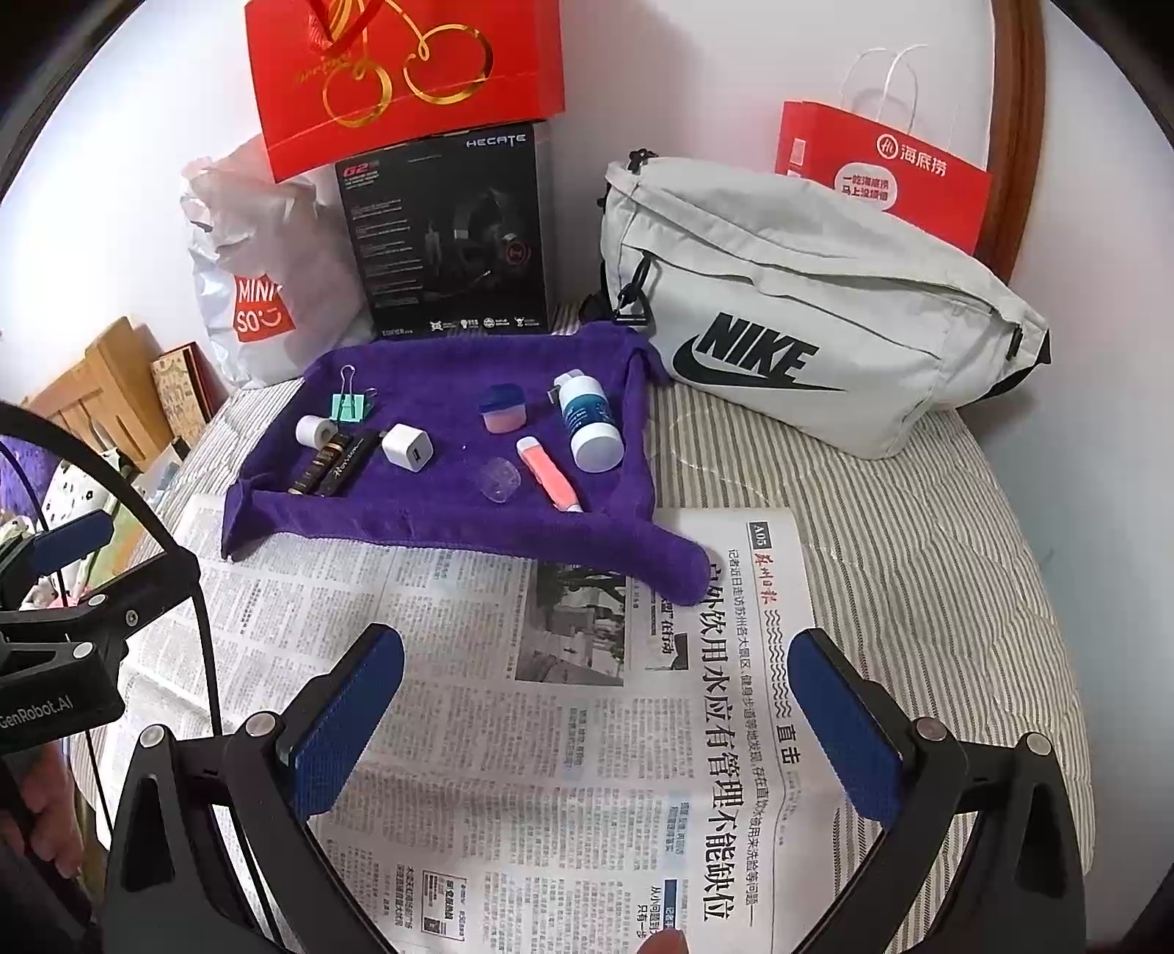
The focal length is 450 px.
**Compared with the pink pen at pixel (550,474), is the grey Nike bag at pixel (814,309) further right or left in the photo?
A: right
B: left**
A

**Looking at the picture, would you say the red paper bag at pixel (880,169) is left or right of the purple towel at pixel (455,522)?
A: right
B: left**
A

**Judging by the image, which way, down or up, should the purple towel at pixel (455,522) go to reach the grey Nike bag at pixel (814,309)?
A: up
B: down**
A

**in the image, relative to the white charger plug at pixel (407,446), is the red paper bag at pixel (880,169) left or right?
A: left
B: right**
B

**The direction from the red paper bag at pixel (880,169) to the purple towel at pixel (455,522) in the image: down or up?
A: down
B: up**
A

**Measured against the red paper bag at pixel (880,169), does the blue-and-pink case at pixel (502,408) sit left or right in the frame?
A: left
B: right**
A

